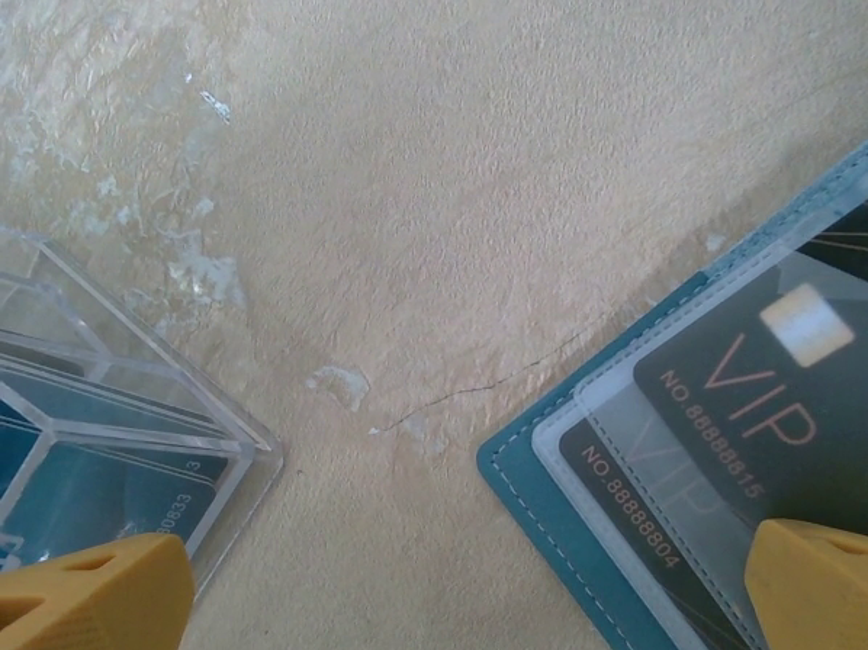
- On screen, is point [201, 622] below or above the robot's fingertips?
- below
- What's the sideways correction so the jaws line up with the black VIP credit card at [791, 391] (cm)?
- 5.2 centimetres to the right
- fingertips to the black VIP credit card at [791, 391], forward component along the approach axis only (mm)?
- 9 millimetres
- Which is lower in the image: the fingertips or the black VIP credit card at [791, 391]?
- the fingertips
